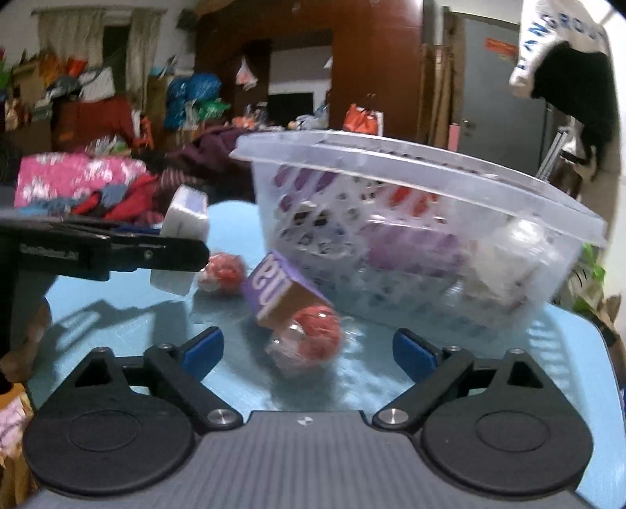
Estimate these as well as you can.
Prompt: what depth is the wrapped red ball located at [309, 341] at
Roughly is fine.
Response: ~16 centimeters.

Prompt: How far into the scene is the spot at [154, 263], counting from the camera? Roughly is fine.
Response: ~14 centimeters.

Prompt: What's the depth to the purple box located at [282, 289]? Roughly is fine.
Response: ~18 centimeters.

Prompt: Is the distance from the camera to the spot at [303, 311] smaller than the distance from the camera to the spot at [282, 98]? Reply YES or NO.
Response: YES.

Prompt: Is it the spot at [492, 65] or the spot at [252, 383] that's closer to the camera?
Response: The spot at [252, 383].

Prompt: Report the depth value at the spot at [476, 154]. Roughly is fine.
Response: ~209 centimeters.

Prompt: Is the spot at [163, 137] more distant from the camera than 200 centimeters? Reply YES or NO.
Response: YES.

